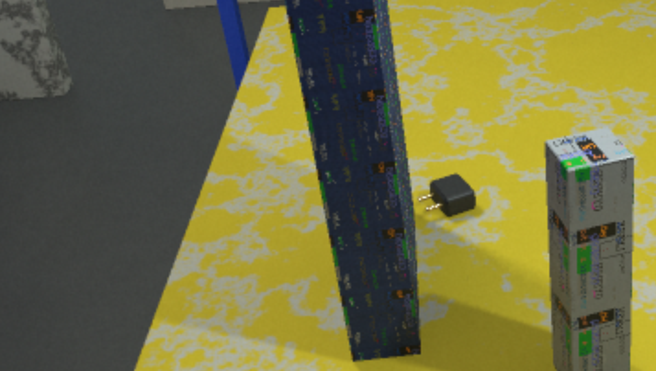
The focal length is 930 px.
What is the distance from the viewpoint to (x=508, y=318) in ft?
2.371

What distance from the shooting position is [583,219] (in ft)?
1.831

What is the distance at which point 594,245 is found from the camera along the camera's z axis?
0.570 m

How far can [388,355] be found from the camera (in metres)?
0.708

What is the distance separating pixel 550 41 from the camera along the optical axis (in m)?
1.140

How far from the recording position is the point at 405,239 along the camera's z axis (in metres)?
0.650

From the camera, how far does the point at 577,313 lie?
0.597 m
